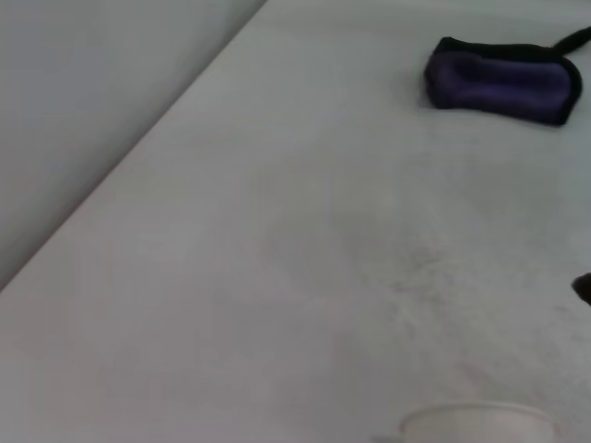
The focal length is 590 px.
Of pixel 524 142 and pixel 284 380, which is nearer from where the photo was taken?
pixel 284 380

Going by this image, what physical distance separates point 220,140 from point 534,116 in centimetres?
26.2

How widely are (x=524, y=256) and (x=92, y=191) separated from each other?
0.345 meters

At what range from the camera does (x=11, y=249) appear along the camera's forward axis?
1.453 feet

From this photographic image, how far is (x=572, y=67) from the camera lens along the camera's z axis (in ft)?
1.678

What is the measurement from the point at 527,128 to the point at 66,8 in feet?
1.196

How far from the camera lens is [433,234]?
1.387 ft

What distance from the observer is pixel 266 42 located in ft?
1.993

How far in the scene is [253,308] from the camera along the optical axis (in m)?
0.392

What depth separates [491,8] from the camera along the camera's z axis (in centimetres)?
61.8

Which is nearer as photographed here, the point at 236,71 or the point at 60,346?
the point at 60,346

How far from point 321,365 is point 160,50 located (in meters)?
0.331

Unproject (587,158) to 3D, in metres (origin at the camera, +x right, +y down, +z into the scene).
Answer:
(0.223, -0.048, 0.462)

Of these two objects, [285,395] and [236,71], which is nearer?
[285,395]

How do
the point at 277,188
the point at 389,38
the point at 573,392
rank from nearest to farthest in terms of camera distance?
the point at 573,392
the point at 277,188
the point at 389,38

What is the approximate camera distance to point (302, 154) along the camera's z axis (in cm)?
49.0

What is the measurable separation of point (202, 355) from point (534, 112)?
0.330 meters

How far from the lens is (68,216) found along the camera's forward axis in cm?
49.0

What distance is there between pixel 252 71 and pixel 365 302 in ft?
0.935

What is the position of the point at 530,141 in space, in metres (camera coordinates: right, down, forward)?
(0.187, -0.063, 0.479)

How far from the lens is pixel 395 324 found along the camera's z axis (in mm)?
376

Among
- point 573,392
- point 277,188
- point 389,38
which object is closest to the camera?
point 573,392

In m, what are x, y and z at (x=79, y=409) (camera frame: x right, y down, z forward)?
(-0.128, 0.112, 0.355)
